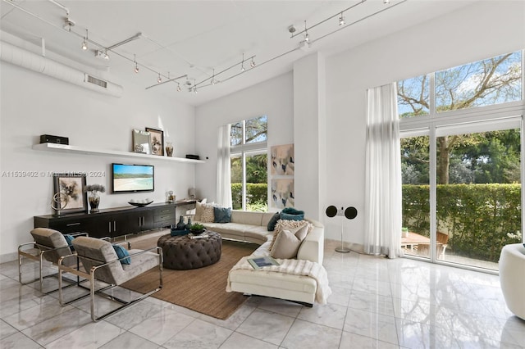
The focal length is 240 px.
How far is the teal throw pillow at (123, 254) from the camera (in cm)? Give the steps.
Edge pixels: (118, 244), (127, 264)
Actual span: about 28.4 cm
Span in pixels = sqrt((127 - 118)^2 + (264 - 244)^2) = 22 px
Depth = focal length * actual span / span in pixels = 240 * 28.4 / 22 = 309.8 cm
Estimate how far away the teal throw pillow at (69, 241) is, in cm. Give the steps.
Edge pixels: (66, 234), (74, 250)
Actual span: about 26.3 cm
Span in pixels = sqrt((74 - 66)^2 + (250 - 234)^2) = 18 px
Depth = focal length * actual span / span in pixels = 240 * 26.3 / 18 = 350.7 cm
